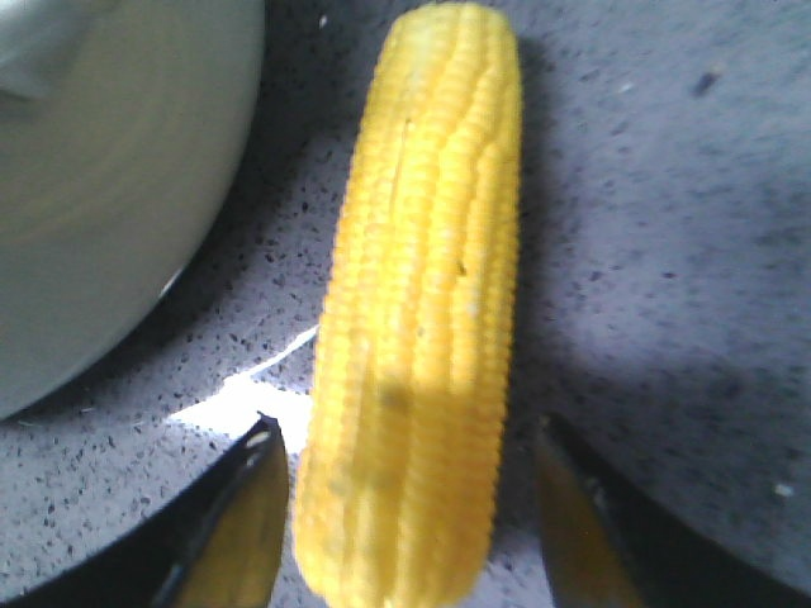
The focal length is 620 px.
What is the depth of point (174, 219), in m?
0.17
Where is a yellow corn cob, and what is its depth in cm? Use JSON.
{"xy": [398, 474], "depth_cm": 13.2}
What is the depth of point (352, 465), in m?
0.13
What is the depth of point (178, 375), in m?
0.20
